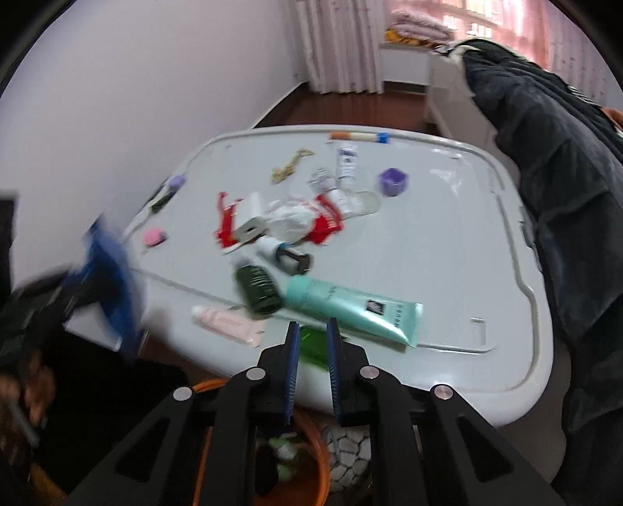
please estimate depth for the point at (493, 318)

around 18.6 cm

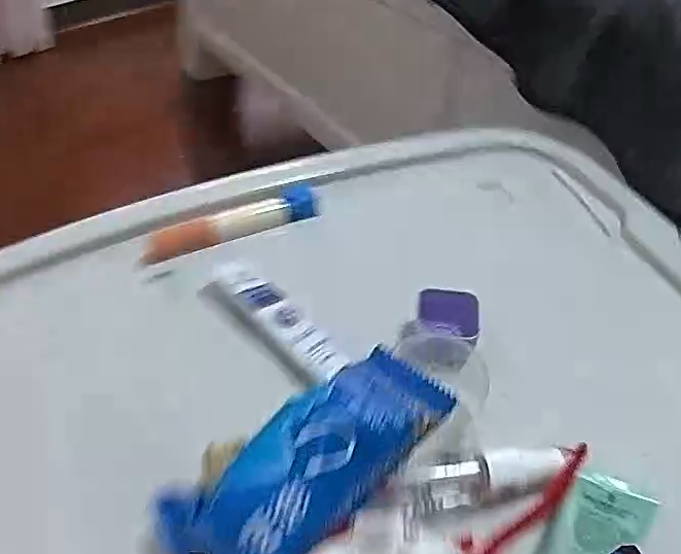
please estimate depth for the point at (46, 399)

around 28.1 cm

